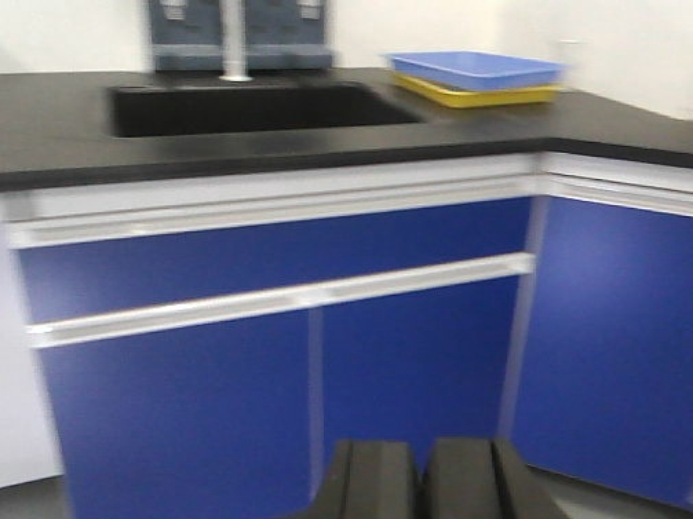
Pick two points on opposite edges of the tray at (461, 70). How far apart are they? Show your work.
Real span ≈ 33.4 cm
Edge pixels: (396, 70), (562, 70)
Span in the image = 562 − 396 = 166 px
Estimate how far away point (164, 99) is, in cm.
133.1
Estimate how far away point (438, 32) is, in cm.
170.5
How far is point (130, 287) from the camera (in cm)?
95.0
